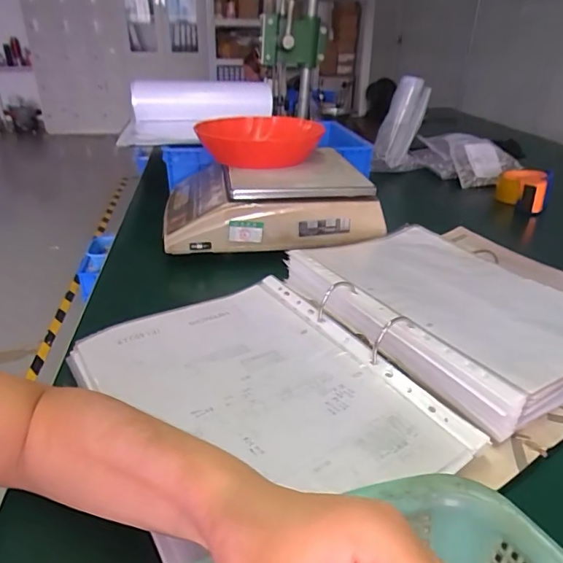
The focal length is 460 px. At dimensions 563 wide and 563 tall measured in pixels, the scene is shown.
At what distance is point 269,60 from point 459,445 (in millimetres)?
1019

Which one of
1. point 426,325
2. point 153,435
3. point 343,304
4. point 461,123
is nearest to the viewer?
point 153,435

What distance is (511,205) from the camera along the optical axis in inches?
34.96

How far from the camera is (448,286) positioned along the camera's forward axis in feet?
1.739

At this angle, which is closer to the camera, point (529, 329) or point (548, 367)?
point (548, 367)

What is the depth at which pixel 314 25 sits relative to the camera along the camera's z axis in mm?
1058

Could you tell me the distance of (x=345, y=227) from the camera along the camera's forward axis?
65.3 centimetres

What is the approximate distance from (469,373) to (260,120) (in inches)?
22.78

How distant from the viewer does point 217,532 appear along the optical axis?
0.187 m

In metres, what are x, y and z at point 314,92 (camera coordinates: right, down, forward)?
(0.111, -0.632, 1.531)

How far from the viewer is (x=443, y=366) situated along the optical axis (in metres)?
0.399

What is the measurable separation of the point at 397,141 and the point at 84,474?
977 millimetres

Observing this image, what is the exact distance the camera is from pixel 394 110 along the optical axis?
1.052m

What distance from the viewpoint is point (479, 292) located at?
20.36 inches

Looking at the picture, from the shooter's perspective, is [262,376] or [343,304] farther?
[343,304]

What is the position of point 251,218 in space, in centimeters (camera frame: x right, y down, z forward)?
(-4.0, -8.6, 62.1)

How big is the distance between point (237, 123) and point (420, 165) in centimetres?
48.5

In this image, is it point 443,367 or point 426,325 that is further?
point 426,325

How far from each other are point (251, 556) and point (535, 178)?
89.0 cm

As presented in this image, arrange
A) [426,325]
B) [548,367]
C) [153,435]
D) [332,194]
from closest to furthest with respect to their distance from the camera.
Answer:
[153,435] < [548,367] < [426,325] < [332,194]

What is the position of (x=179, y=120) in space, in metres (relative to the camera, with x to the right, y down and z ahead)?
(-0.200, -0.316, 0.898)

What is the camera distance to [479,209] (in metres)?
0.957

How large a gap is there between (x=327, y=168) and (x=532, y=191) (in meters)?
0.416
